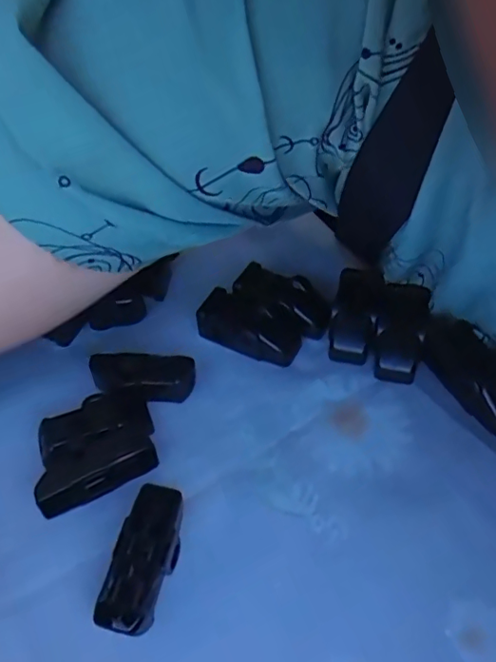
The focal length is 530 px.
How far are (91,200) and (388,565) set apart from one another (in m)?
0.160

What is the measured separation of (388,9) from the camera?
145 mm

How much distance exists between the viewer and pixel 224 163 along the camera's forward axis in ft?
0.557

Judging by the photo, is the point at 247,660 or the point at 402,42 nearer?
the point at 402,42

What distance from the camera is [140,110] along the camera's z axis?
0.152 meters

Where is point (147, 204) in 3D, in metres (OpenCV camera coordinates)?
(-0.032, -0.040, 0.167)

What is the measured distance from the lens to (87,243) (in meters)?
0.179

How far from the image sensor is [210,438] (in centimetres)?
23.3

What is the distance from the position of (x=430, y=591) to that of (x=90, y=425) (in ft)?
0.466

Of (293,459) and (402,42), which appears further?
(293,459)

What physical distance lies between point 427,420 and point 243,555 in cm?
9.7

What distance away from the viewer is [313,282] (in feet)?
0.883

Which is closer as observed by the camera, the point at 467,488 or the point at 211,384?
the point at 467,488

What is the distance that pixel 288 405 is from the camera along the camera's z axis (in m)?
0.240

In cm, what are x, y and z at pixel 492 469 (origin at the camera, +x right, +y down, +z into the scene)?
(9.7, 5.5, 21.0)

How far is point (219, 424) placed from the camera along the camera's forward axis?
238mm

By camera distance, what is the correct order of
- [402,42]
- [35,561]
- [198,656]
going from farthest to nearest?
[35,561] → [198,656] → [402,42]

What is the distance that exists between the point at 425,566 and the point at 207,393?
0.116m

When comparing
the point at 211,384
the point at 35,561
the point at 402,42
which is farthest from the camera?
the point at 211,384

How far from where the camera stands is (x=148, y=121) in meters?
0.154

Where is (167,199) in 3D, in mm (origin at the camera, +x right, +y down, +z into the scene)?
(-26, -42, 170)

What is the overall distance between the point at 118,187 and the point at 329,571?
0.488 ft

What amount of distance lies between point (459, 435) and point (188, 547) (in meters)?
0.120
